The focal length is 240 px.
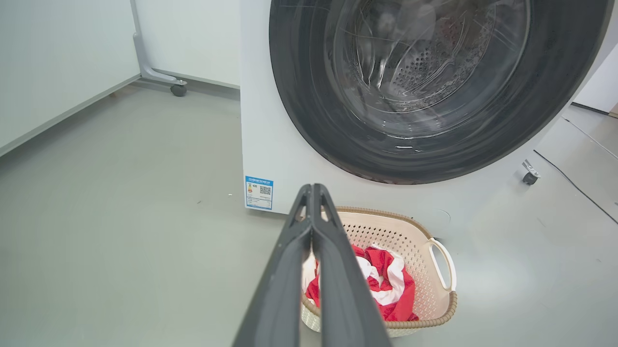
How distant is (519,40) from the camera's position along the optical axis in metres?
0.36

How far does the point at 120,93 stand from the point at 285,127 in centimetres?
111.5

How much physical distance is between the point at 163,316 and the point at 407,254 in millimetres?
542

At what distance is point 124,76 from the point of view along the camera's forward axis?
1.11 meters

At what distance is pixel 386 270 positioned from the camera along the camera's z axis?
55.4cm

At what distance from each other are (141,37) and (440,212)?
4.957 ft

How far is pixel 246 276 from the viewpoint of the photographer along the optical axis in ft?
1.80

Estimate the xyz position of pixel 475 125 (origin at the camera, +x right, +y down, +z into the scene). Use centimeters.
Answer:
(32.2, -11.3, 44.6)

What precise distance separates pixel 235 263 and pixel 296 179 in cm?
25.4

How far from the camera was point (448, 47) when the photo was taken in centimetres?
40.4

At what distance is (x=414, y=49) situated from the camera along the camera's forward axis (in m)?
0.41

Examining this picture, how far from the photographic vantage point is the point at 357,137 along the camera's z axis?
0.47m

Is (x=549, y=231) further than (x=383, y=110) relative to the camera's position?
Yes

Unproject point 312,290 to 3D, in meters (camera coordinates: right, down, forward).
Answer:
(0.007, 0.198, 0.434)

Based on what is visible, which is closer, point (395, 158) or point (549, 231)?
point (395, 158)

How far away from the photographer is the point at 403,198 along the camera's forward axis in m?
0.58

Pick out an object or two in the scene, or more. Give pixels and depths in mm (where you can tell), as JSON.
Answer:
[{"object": "thin cable", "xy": [586, 197]}, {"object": "basket", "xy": [386, 231], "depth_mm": 562}]

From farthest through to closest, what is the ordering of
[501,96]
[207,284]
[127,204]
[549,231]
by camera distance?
[549,231] > [127,204] > [207,284] > [501,96]
